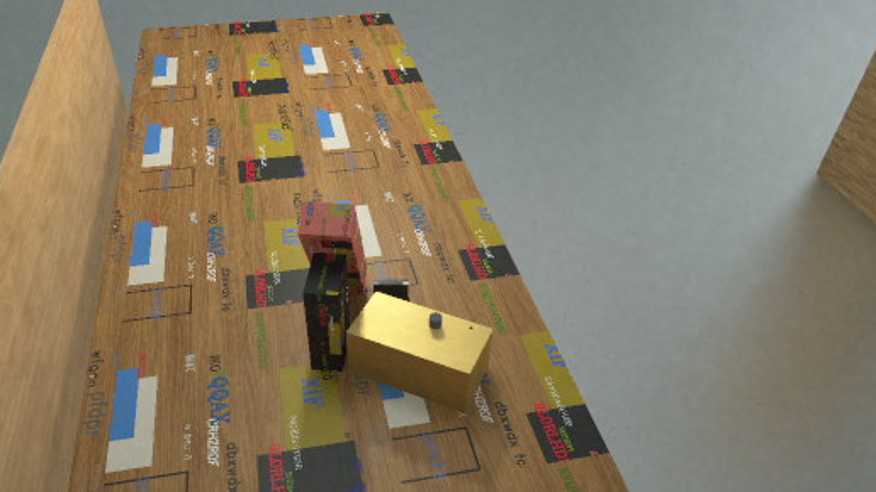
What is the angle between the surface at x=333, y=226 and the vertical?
Approximately 59°
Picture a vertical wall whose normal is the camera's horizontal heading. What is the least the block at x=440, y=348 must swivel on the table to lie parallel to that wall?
Approximately 22°
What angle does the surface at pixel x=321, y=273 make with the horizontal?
Approximately 0°
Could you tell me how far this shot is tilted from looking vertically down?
Approximately 52°
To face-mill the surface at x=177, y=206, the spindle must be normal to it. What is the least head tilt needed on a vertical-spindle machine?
Approximately 0°
